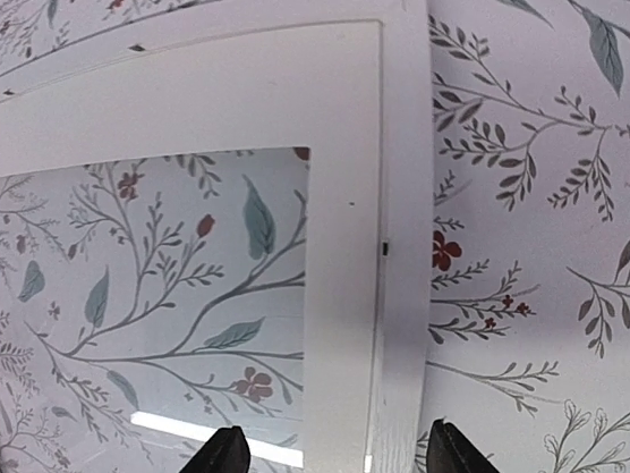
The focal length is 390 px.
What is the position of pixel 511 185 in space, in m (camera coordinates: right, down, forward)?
(0.071, -0.019, 0.127)

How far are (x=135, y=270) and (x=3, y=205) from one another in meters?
0.127

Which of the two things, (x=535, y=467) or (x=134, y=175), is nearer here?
(x=535, y=467)

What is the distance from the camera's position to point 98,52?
174 mm

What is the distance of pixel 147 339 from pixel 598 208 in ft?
0.649

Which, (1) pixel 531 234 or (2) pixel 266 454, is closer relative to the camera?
(1) pixel 531 234

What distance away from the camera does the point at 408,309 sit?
135 millimetres

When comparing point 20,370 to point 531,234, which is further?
point 20,370

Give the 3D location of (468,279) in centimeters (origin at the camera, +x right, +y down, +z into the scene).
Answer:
(5.5, 1.5, 13.0)

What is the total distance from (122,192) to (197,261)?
0.174 ft

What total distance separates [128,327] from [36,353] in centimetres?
8.7

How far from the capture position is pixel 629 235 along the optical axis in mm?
115

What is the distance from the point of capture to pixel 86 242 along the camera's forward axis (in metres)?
0.172

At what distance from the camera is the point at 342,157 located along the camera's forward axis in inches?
5.58

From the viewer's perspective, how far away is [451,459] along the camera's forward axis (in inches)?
2.93

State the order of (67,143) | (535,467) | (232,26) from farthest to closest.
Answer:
(67,143) > (232,26) > (535,467)

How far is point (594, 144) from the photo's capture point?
11.8 centimetres

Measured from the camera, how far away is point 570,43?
4.71 inches

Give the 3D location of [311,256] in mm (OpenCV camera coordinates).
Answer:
(-1, 8, 144)

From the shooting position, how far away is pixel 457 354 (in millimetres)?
131

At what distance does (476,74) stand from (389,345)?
0.108m

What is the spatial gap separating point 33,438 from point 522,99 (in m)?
0.337

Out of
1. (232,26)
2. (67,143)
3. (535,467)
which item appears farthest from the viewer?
(67,143)
